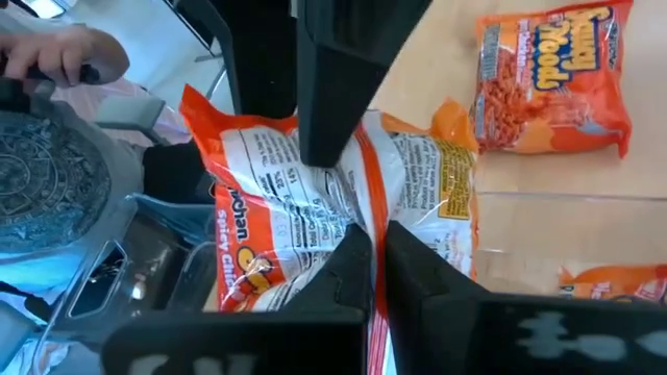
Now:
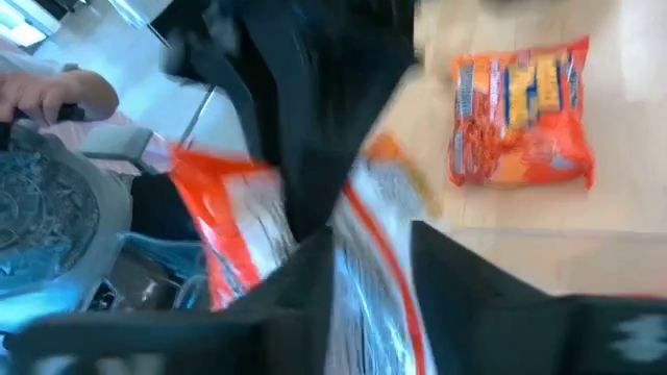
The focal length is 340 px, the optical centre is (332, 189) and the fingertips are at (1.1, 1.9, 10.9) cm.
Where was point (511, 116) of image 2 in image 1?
[540, 77]
